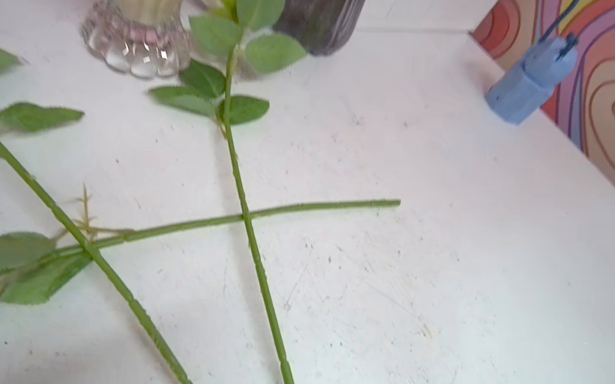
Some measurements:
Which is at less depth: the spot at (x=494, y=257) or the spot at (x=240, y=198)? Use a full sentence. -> Weighing the spot at (x=494, y=257) against the spot at (x=240, y=198) for camera distance, the nearer is the spot at (x=240, y=198).
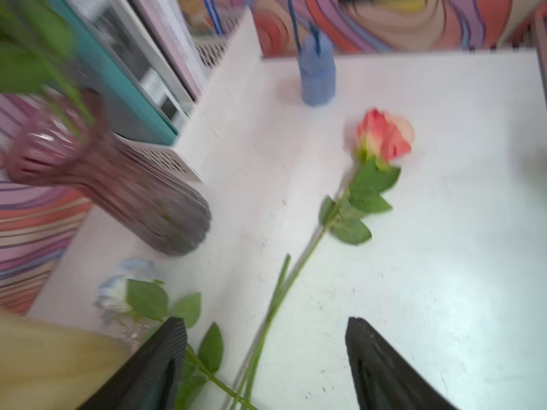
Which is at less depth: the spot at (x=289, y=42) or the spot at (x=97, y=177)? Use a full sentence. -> Weighing the spot at (x=289, y=42) against the spot at (x=97, y=177) for camera distance, the nearer is the spot at (x=97, y=177).
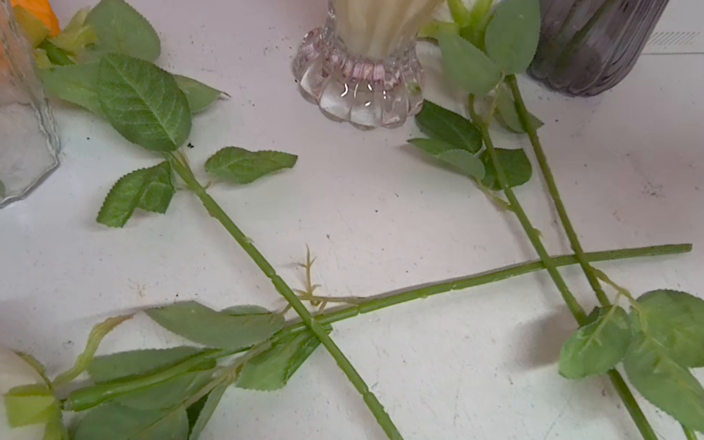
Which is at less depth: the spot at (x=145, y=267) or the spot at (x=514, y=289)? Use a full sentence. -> Weighing the spot at (x=145, y=267) against the spot at (x=514, y=289) for camera distance, the nearer is the spot at (x=145, y=267).
